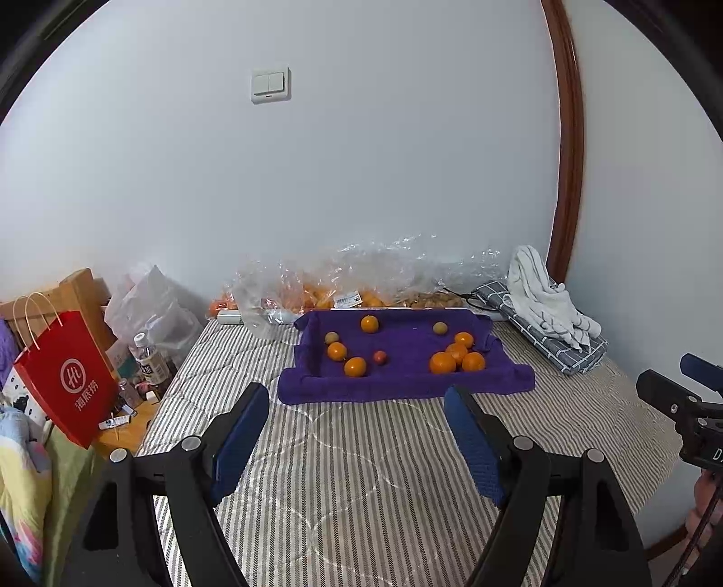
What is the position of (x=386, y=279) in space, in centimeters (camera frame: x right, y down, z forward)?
(6.5, -7.5, 63.4)

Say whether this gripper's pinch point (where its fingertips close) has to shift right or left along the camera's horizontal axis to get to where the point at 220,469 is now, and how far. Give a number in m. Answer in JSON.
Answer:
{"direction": "left", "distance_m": 0.039}

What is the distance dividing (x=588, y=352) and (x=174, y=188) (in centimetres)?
102.7

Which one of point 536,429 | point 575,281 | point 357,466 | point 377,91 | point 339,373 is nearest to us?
point 357,466

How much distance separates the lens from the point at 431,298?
0.634 metres

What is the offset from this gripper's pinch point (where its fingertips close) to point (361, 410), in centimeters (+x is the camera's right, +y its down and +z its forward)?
(0.4, 10.1, 24.0)

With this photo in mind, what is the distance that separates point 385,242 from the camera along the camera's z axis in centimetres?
63.0

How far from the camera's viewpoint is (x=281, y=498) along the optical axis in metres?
0.243

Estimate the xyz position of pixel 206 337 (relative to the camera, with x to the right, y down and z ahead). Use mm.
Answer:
(-319, 53, 522)

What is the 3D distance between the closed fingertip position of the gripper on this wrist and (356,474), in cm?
20.9

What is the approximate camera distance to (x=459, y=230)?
0.662 m

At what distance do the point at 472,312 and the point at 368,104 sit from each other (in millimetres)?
517

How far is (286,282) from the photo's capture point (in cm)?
59.4

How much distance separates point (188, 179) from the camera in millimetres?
527

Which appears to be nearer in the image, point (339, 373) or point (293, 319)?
point (339, 373)

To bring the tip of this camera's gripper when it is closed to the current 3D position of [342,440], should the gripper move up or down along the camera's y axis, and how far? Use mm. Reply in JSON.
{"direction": "down", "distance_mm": 126}

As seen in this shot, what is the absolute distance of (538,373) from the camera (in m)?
0.424

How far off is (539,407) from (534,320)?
0.213 m

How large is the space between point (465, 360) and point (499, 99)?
656mm

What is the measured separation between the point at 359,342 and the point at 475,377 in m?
0.221

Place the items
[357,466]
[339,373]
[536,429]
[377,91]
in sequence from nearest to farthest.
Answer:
[357,466] → [536,429] → [339,373] → [377,91]

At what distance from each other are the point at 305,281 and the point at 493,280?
460 mm

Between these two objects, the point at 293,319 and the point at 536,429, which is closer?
the point at 536,429

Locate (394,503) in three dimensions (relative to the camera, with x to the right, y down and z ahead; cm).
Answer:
(3.8, 20.2, 24.3)

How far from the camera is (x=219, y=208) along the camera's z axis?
0.578m

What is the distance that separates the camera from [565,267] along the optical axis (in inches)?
26.73

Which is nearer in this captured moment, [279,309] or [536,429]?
[536,429]
